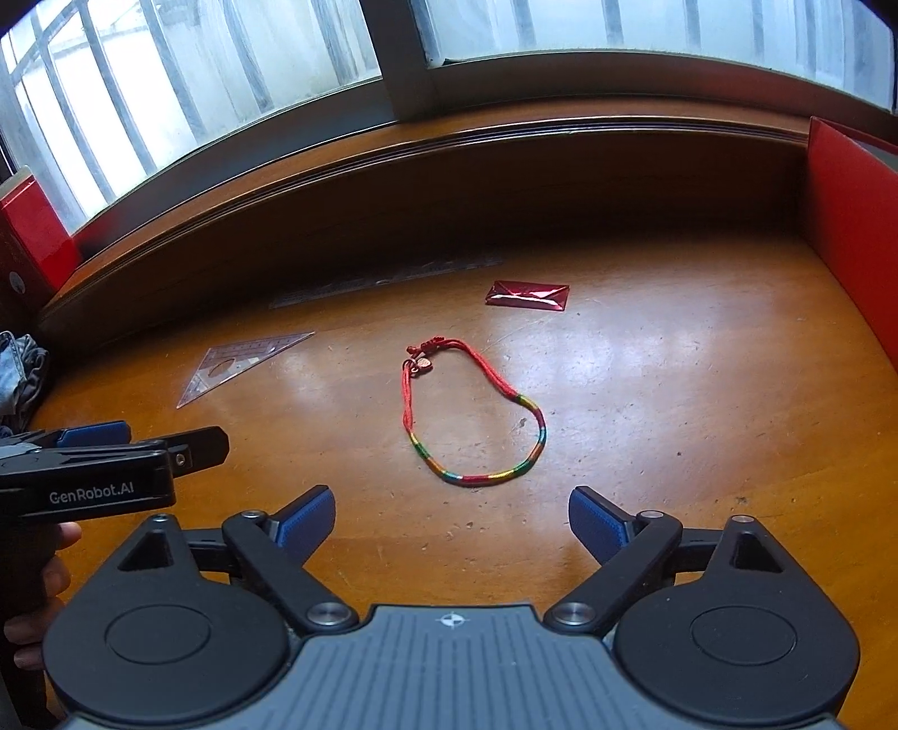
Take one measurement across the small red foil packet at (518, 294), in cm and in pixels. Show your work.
Actual size ~ 5.5 cm
Endpoints: (487, 292), (567, 298)
Size in the image = sqrt((567 - 487)**2 + (298 - 292)**2) = 80 px
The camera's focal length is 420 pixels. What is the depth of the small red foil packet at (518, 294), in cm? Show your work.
Depth = focal length * actual size / size in the image = 420 * 5.5 / 80 = 28.9 cm
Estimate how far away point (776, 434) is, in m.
0.161
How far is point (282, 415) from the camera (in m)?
0.255
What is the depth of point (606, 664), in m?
0.045
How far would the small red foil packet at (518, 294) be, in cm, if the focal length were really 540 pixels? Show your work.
Depth = focal length * actual size / size in the image = 540 * 5.5 / 80 = 37.1 cm
